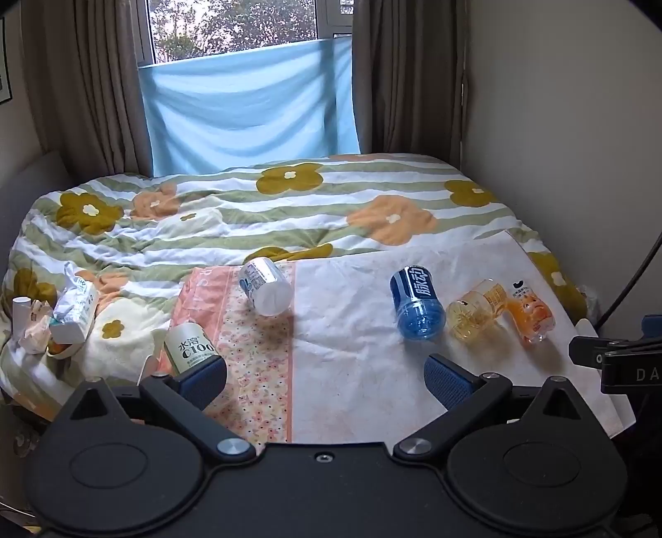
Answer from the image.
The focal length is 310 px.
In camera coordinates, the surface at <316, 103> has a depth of 141.4 centimeters.
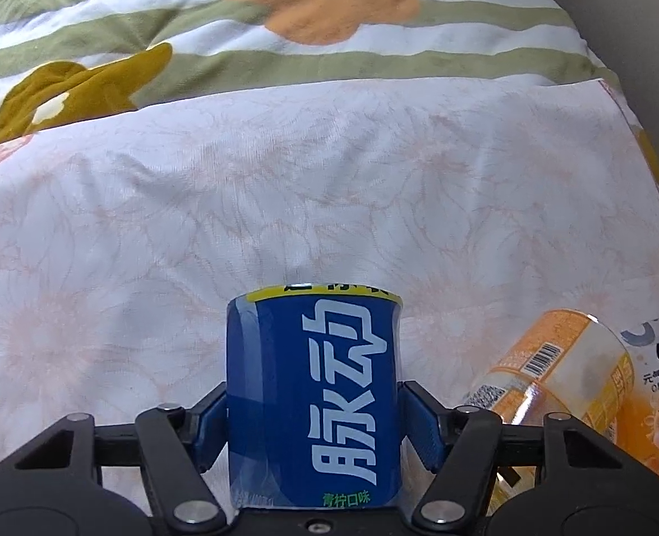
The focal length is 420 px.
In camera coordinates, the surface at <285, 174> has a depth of 20.4 centimeters.
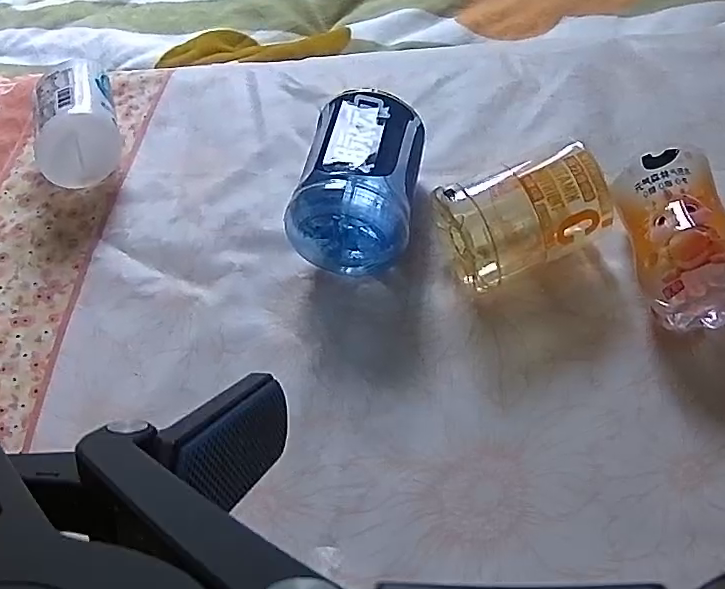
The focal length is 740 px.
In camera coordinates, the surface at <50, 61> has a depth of 92.1 centimeters.
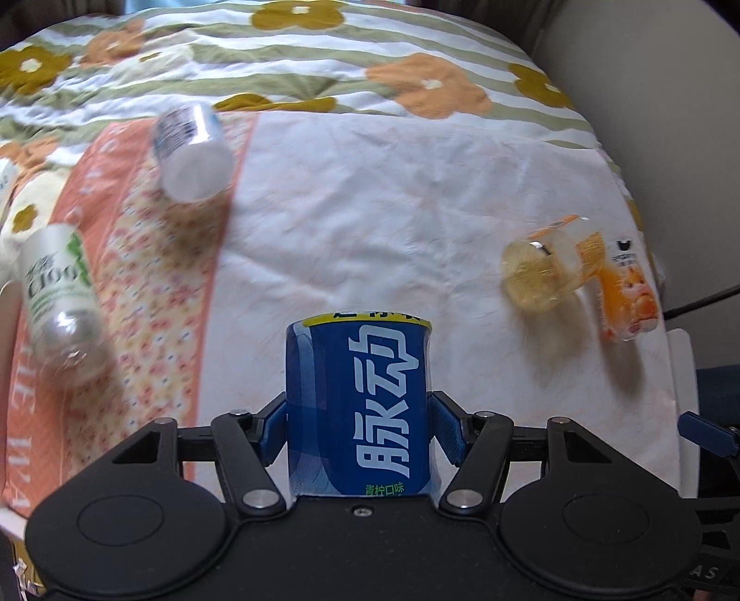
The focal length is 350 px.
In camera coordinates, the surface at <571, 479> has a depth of 6.1 centimeters.
